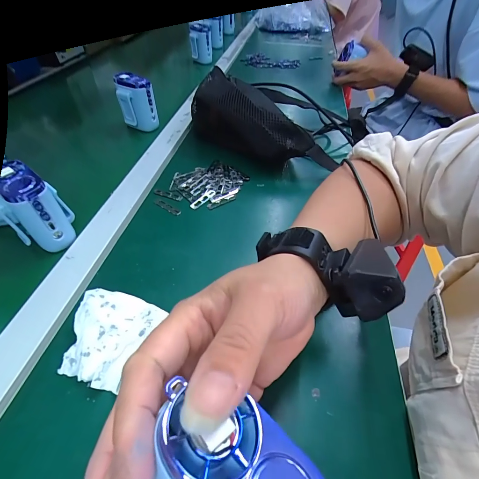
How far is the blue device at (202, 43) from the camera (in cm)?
78.2
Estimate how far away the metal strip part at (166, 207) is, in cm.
36.0
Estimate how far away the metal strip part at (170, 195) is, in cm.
37.7
